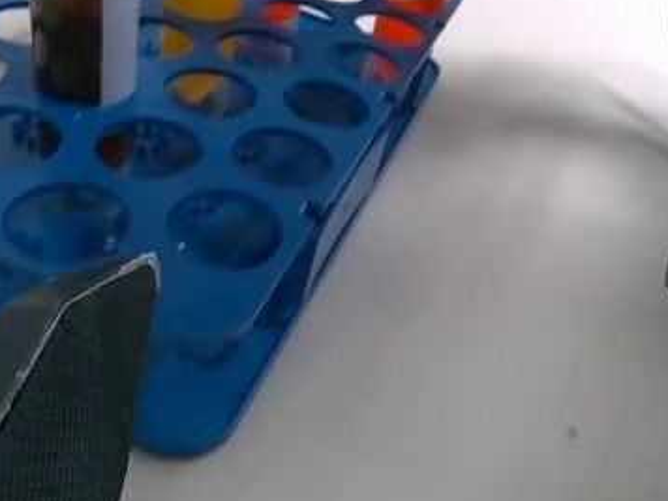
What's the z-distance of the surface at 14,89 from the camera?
Roughly 20.2 cm.

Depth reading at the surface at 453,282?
Maybe 24.8 cm.

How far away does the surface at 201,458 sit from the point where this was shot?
Its depth is about 18.0 cm.

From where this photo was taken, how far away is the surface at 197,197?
It's about 18.6 cm away.

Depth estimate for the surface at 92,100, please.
That's 20.3 cm.

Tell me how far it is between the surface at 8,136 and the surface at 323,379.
10.7 cm

